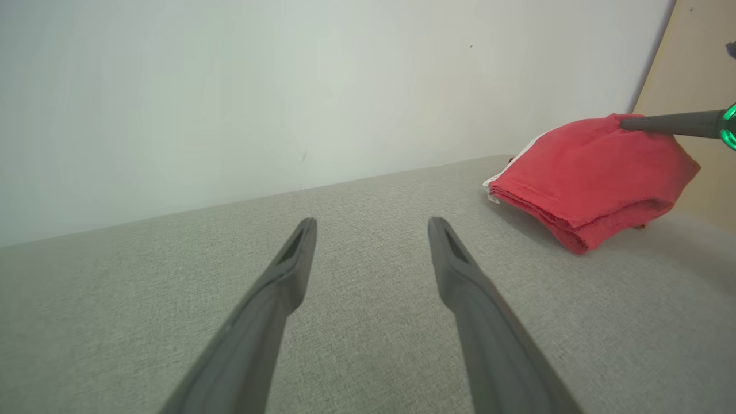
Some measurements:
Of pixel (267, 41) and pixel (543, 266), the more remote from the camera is pixel (267, 41).
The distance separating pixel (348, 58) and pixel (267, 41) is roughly 5.5 in.
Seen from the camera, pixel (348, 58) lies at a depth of 19.5 in.
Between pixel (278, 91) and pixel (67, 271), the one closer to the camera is pixel (67, 271).
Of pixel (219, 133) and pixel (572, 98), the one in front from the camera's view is pixel (219, 133).
